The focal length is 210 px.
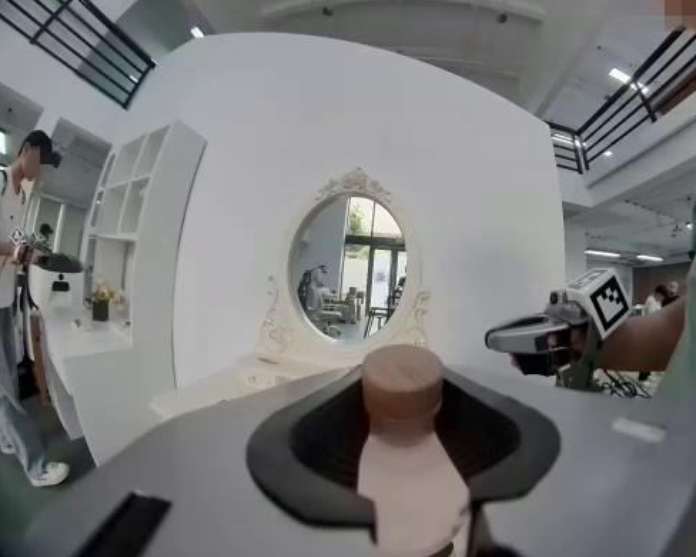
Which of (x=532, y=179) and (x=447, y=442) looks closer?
(x=447, y=442)

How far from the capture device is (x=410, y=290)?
71.5 centimetres

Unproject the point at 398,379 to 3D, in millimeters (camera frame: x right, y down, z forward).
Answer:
(19, 40, 80)

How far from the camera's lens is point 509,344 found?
0.216 meters

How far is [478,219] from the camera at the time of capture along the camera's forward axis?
65.8 cm

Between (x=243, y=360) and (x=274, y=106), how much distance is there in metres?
1.188

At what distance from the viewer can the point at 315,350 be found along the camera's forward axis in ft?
2.634

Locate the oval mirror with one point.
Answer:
[350,259]

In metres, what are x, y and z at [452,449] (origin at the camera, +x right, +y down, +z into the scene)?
(0.042, 0.076, 0.074)

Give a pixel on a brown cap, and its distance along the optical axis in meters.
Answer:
(401, 384), 0.078 meters

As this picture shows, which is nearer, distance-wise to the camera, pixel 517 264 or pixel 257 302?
pixel 517 264

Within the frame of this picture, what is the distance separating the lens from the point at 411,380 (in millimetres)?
79

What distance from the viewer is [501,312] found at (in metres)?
0.631

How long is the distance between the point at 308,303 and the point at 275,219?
36.5 centimetres

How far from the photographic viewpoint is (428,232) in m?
0.704

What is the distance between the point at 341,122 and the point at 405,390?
1025 mm

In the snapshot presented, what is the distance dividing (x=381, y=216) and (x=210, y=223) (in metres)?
0.817

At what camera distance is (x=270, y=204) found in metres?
0.876

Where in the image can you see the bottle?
(407,487)
